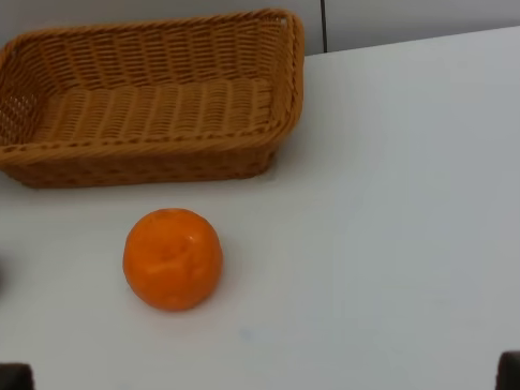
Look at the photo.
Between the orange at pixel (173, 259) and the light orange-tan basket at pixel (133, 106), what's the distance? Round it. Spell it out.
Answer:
twenty-six centimetres
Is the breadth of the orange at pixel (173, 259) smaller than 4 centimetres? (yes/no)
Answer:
no
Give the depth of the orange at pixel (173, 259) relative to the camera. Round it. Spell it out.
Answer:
forty-four centimetres
